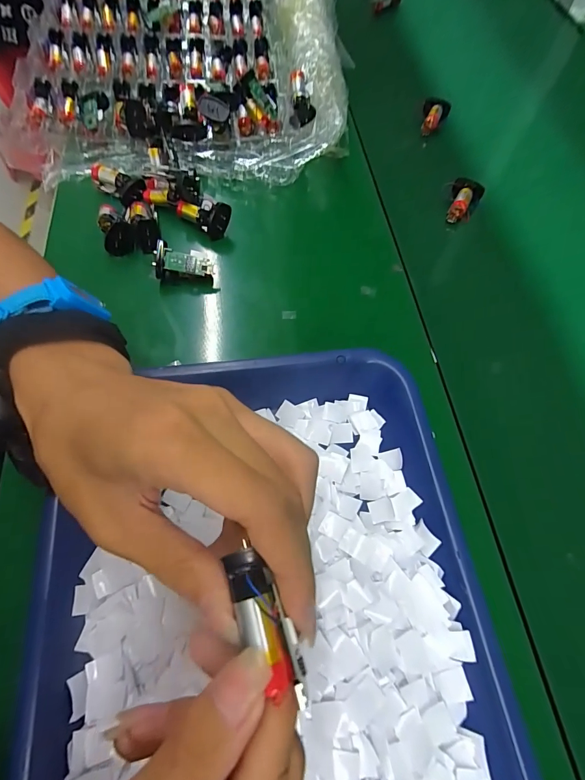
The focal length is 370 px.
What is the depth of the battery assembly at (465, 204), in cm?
39.9
